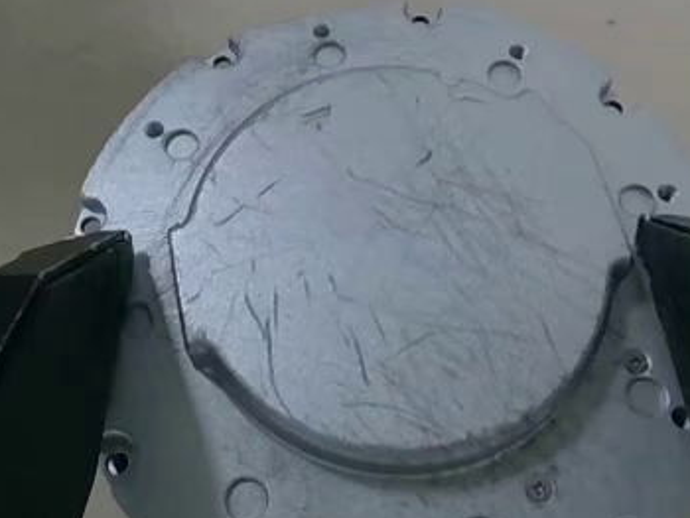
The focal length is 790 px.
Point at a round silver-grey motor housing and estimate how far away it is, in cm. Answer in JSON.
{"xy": [395, 392], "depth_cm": 8.9}
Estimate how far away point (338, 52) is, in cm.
11.2
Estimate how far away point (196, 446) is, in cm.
9.0
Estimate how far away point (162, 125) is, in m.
0.109
